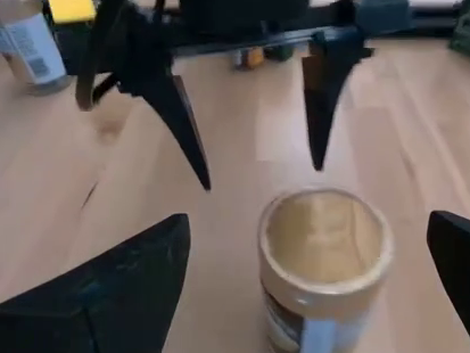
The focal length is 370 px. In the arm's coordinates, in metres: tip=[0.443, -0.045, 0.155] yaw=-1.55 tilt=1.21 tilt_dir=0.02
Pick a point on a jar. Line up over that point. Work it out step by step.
Jar: pixel (324, 268)
Spot straight below the gripper: below the image
Error right in the image ≈ 0.011 m
Error up in the image ≈ 0.017 m
Image right, in the arm's axes = (cos(yaw), sin(yaw)) = (cos(-1.55), sin(-1.55)) = (0.021, -1.000)
Image up, in the arm's axes = (-sin(yaw), cos(yaw)) = (1.000, 0.021)
Move = error right * image right + error up * image up = 0.011 * (0.021, -1.000) + 0.017 * (1.000, 0.021) = (0.017, -0.011) m
Target = tip + move = (0.443, -0.045) + (0.017, -0.011) = (0.460, -0.056) m
Distance to move = sqrt(0.017^2 + (-0.011)^2) = 0.02025 m
Lined up before the move (within 0.02 m)? 0.02025 >= 0.02, so no
